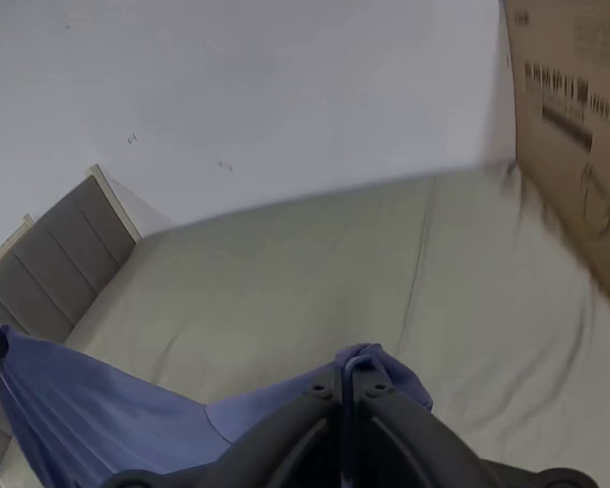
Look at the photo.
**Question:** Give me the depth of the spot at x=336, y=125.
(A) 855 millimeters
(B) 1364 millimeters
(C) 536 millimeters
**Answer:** A

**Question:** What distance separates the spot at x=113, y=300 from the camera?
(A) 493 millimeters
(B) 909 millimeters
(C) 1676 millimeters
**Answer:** B

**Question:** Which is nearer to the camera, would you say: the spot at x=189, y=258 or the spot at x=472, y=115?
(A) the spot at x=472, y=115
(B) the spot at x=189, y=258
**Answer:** A

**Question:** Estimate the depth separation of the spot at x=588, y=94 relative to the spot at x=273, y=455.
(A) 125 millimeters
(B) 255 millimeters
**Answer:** B

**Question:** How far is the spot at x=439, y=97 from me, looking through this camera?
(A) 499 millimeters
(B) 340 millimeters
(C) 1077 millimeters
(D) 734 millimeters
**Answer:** D

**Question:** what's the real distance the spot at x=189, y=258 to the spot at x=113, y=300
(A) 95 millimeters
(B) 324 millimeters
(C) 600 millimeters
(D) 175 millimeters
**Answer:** B

